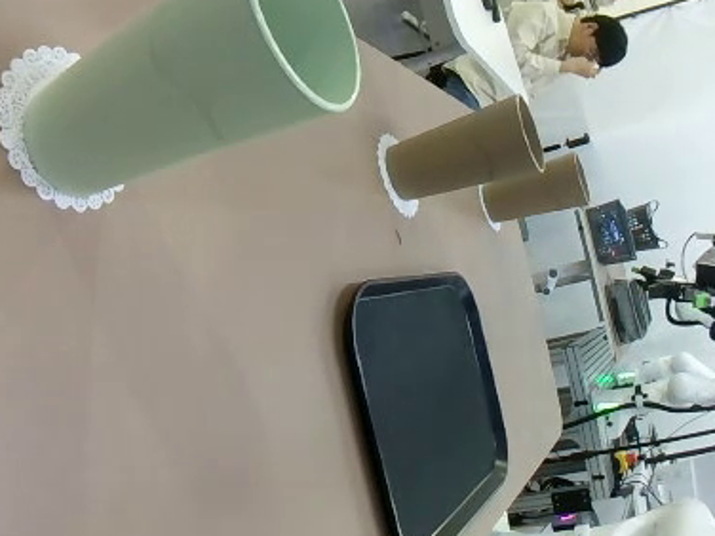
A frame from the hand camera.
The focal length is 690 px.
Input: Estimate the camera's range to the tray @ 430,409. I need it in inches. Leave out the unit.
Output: 27.0
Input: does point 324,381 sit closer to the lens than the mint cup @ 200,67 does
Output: no
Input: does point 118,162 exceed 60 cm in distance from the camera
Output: no
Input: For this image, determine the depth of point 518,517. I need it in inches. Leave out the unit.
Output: 98.7
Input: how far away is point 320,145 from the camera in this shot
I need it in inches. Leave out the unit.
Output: 24.2
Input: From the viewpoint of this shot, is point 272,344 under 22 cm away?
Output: no
